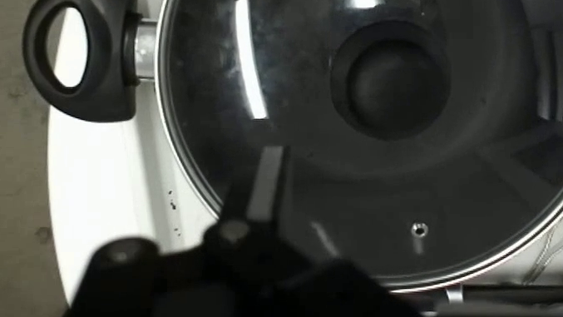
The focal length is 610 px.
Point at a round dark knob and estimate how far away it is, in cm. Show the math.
Position in the image: (397, 79)
Endpoints: (362, 52), (427, 126)
Size in the image = √((427 - 362)² + (126 - 52)²) = 98 px
Physical size ≈ 4.6 cm
Distance from the camera = focal length × physical size / size in the image = 610 × 4.6 / 98 = 28.6 cm
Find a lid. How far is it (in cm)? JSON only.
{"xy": [393, 42], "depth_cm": 28.2}
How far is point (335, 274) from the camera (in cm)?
9.7
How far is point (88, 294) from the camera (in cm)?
9.7
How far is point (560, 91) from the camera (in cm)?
34.4
